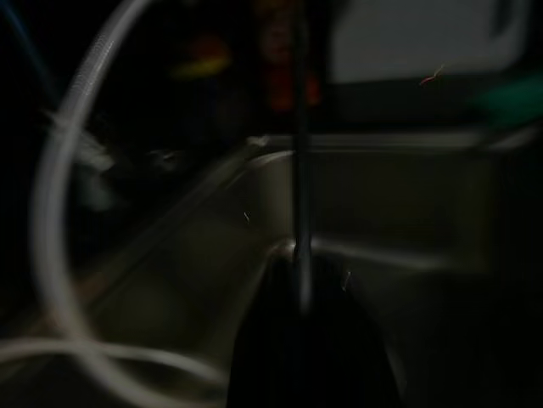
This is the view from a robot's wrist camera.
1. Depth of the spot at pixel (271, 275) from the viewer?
roughly 0.09 metres
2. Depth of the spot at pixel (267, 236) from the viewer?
roughly 0.58 metres
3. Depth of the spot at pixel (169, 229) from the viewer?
roughly 0.41 metres
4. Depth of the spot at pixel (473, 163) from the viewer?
roughly 0.42 metres
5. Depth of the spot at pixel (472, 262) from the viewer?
roughly 0.47 metres
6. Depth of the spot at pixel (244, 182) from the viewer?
roughly 0.54 metres
